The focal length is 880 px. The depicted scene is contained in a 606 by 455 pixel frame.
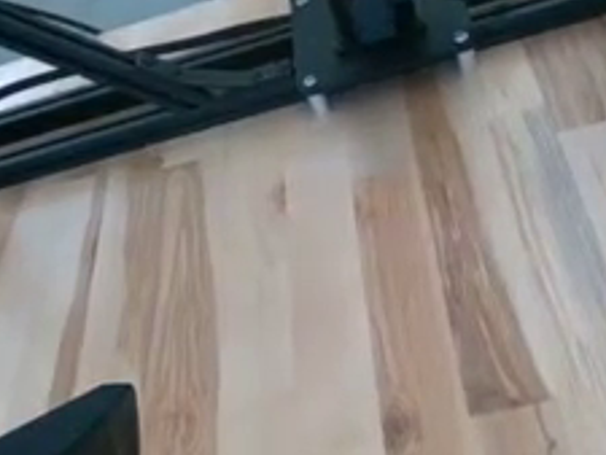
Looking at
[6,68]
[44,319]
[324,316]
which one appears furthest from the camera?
[6,68]

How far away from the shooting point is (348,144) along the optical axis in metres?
0.591

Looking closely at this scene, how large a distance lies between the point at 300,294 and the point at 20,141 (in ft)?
1.021

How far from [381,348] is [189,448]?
0.114 metres

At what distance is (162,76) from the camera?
2.070ft

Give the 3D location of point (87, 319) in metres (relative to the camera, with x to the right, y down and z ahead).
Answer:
(-0.134, 0.058, 0.553)

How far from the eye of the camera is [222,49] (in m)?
0.699

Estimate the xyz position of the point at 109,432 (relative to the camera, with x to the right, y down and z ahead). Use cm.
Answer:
(-2.1, 2.2, 9.3)

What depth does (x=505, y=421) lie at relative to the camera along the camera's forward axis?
1.352 ft

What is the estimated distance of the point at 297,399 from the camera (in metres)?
0.460

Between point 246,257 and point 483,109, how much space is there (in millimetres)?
183

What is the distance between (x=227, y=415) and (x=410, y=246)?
0.144m

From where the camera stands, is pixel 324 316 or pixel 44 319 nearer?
pixel 324 316

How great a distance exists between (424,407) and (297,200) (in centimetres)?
18.5

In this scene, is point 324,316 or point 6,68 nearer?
point 324,316

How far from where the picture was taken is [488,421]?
41.5 cm

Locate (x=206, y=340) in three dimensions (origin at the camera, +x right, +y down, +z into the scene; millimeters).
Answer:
(-55, 66, 509)

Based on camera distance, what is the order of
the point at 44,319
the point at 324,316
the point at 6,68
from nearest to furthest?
1. the point at 324,316
2. the point at 44,319
3. the point at 6,68

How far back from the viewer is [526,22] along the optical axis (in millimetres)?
609

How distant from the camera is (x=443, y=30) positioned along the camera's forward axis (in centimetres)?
60.0

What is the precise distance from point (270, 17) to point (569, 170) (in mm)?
307

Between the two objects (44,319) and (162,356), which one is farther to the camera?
(44,319)

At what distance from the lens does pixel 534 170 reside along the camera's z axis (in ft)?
1.709
